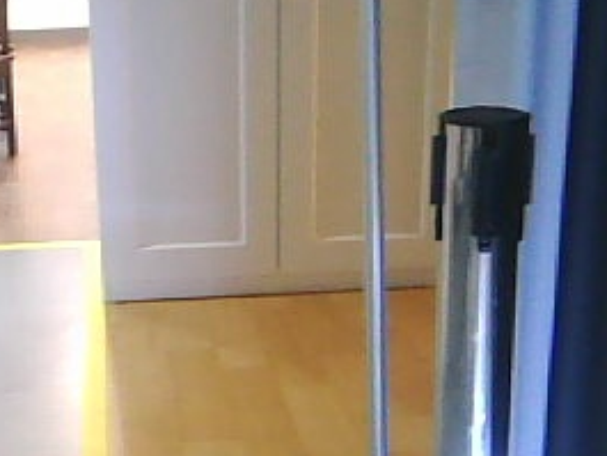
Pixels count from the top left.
Q: How far apart are the spot at pixel (147, 241) and the spot at pixel (108, 392) in real space, point to point (meters)? Tell me briefly.
A: Straight line: 0.51m.
Q: Say the depth of the spot at pixel (527, 376). Measure in meters. Tell me briefly.
A: Somewhere near 1.15m.
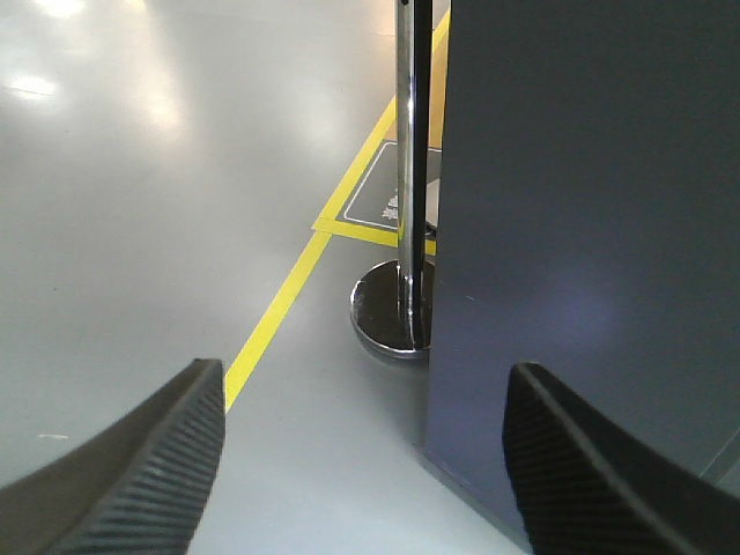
Q: How far apart are the spot at pixel (272, 463) and the spot at pixel (717, 143) in real space, point to point (meters)? Tell me briefly.
A: Straight line: 0.88m.
Q: Say the depth of the spot at pixel (334, 471). Measure in meters. Tell me briefly.
A: Somewhere near 1.12m.
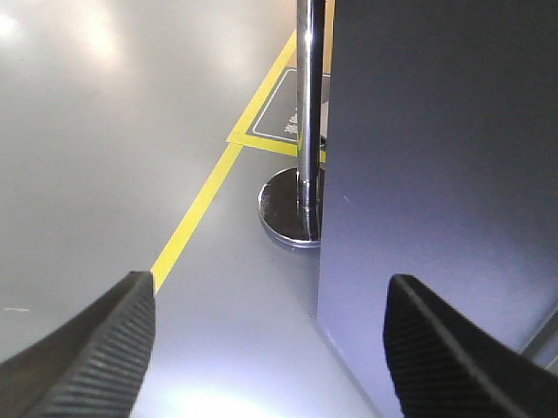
Q: How far apart are the spot at pixel (227, 148) and the spot at pixel (146, 6) in real space, point to point (meters)? Tell me briefly.
A: Straight line: 0.89m.
Q: Say the depth of the spot at pixel (227, 148). Measure in meters. Tell me briefly.
A: Somewhere near 1.54m.
